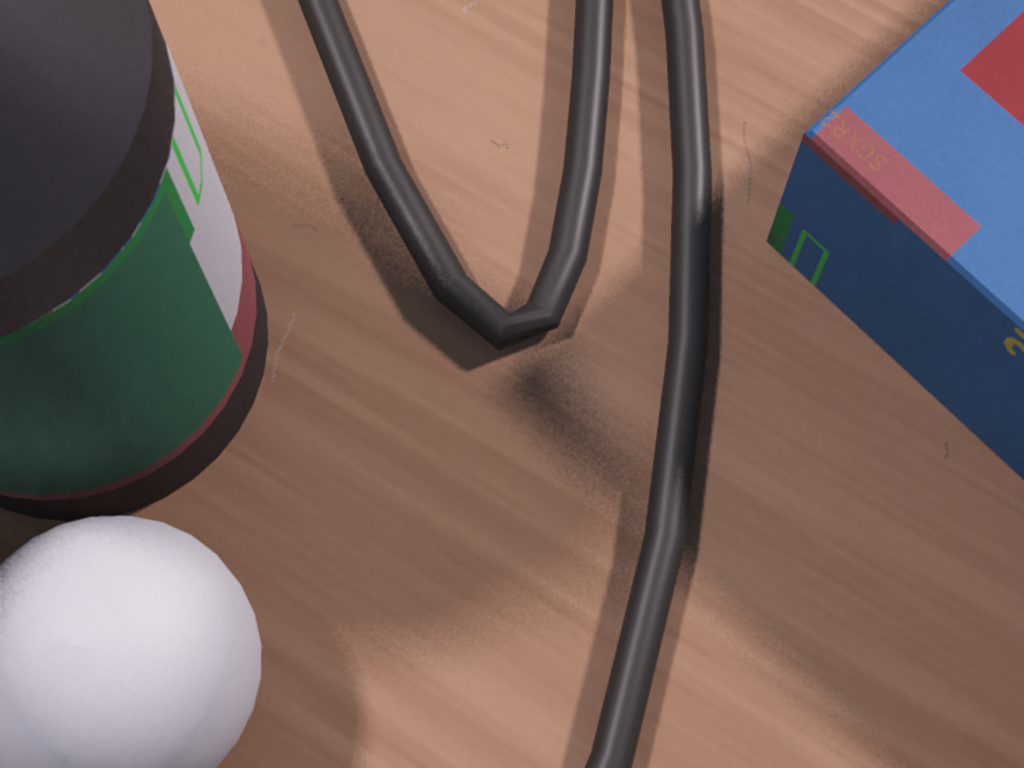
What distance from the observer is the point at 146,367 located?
24.7cm

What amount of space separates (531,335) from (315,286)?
0.039 meters

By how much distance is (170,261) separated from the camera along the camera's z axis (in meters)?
0.233

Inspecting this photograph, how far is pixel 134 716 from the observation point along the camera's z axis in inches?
9.64

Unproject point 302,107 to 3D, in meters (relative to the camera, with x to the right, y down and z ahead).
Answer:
(-0.038, -0.050, 0.318)

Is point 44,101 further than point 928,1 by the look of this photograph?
No

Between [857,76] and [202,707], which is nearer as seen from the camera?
[202,707]

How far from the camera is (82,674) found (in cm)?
24.3

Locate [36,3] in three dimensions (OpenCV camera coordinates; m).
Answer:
(-0.052, -0.042, 0.194)

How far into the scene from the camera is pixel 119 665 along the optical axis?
0.800ft

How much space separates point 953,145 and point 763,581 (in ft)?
0.254

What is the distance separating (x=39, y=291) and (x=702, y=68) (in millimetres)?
146

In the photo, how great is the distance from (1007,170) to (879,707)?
0.088 meters

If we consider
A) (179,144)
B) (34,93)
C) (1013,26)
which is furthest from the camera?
(1013,26)

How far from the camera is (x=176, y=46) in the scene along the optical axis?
32.2 cm

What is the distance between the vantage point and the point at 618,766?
0.903 feet

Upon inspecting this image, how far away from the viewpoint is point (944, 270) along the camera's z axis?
264mm

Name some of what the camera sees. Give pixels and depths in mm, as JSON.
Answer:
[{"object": "ball", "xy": [123, 649], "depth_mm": 244}]
